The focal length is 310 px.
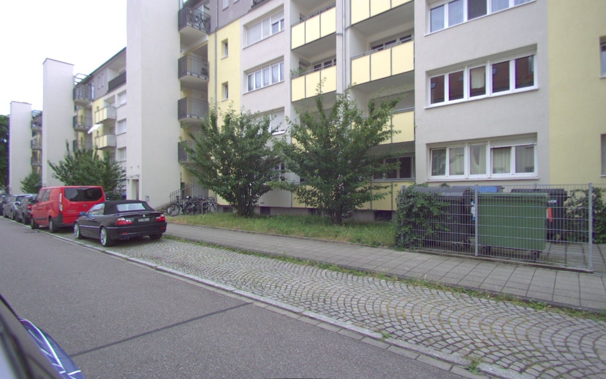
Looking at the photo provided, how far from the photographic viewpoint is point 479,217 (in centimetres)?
654

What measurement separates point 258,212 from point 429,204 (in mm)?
12651

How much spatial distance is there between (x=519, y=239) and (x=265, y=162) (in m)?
11.6

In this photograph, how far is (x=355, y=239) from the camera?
8.55 metres

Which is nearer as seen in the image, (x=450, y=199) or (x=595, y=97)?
(x=450, y=199)

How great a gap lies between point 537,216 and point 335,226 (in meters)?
6.11

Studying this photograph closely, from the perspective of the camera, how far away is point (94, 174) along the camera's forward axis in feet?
88.4

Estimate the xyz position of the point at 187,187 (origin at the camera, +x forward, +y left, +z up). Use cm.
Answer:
(1961, 689, 5)

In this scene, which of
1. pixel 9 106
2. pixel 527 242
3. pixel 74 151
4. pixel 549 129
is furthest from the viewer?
pixel 9 106

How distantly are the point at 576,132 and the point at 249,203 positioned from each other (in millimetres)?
12321

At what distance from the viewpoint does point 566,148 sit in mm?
9502

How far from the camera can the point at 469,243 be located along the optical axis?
670 cm

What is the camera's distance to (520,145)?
10.5 metres

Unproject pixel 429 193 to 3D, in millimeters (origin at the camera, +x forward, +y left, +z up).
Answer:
(7172, -2981, -121)

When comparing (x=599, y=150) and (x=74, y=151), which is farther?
(x=74, y=151)

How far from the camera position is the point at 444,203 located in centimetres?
694

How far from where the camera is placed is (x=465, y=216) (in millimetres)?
6892

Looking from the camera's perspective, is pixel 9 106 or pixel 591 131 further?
pixel 9 106

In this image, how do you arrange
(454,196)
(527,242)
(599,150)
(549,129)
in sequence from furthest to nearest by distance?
(549,129) > (599,150) > (454,196) > (527,242)

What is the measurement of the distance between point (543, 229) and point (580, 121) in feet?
18.6

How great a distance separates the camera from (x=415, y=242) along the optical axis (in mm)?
7467

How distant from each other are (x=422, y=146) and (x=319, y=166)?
456 centimetres

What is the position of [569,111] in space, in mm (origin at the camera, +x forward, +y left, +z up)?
(9439, -8131, 2258)
